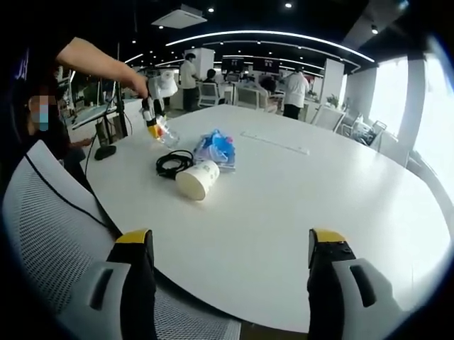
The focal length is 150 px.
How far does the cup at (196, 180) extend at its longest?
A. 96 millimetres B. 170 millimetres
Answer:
A
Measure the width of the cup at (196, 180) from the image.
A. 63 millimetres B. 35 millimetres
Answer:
A
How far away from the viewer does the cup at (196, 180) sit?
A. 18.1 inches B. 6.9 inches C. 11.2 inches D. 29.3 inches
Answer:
C
